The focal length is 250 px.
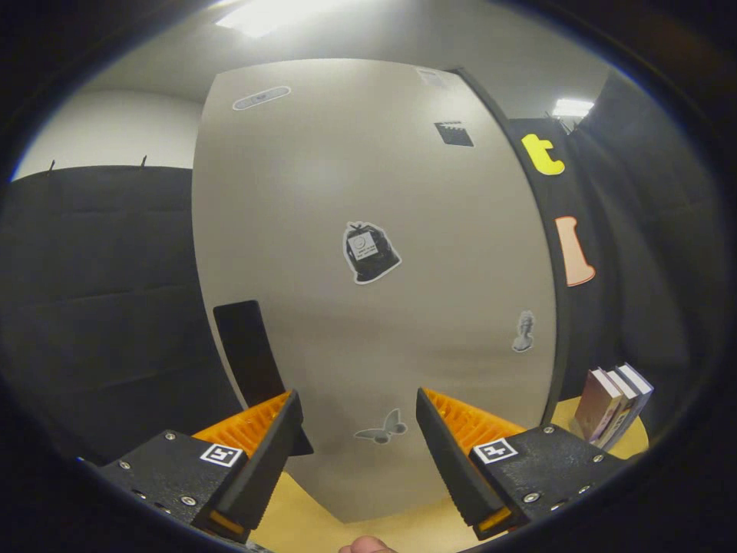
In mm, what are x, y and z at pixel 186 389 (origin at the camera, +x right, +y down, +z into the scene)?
(-698, 486, 680)

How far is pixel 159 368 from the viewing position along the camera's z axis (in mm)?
622

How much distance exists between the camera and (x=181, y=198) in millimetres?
865

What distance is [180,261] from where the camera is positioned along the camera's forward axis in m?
0.82

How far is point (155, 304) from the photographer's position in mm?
693

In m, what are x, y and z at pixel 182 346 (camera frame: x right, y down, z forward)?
(-0.715, 0.302, 0.737)

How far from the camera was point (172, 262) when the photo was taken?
794 millimetres

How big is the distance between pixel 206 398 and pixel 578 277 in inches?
59.79

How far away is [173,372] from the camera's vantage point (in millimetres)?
665

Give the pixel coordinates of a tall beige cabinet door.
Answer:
[371,230]

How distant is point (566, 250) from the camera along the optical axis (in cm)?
71.0

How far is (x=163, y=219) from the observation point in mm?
780

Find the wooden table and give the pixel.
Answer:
[394,530]
